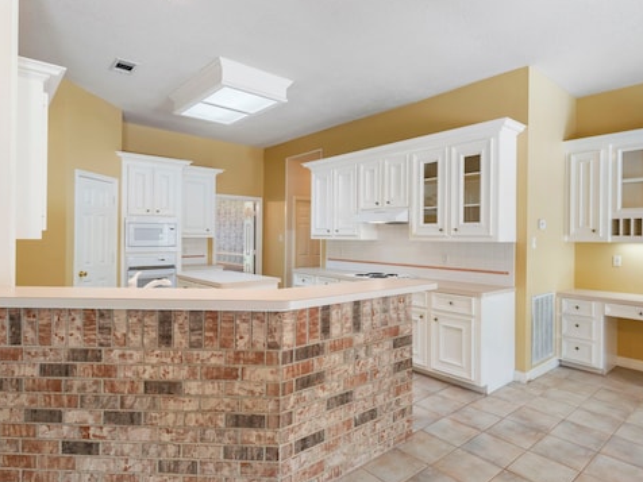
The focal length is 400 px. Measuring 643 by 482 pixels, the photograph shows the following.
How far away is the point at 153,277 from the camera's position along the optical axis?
5.37m

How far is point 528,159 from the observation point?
346cm

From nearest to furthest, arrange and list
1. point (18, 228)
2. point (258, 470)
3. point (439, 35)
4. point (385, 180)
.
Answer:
point (258, 470), point (18, 228), point (439, 35), point (385, 180)

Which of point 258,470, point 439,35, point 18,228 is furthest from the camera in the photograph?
point 439,35

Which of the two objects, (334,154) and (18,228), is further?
(334,154)

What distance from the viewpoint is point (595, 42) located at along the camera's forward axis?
9.73ft

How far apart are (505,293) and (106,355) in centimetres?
307

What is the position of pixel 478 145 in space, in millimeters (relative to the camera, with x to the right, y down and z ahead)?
(1422, -864, 3434)

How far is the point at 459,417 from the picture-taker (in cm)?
287

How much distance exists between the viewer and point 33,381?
1970 mm

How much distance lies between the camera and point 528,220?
346 centimetres

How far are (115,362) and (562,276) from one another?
159 inches

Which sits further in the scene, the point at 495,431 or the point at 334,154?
the point at 334,154

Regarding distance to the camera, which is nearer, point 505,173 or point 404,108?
point 505,173

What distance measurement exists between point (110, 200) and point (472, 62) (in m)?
4.33

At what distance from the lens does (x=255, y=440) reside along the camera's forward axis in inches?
76.2

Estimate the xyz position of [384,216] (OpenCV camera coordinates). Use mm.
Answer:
(706, -272, 4313)

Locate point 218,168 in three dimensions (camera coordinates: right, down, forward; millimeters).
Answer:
(-1679, -1211, 6666)

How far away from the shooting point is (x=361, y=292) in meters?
2.11

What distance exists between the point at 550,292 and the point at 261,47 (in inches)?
139

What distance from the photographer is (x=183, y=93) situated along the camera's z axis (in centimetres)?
432

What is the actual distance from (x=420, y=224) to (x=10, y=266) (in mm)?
3169

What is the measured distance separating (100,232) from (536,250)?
186 inches
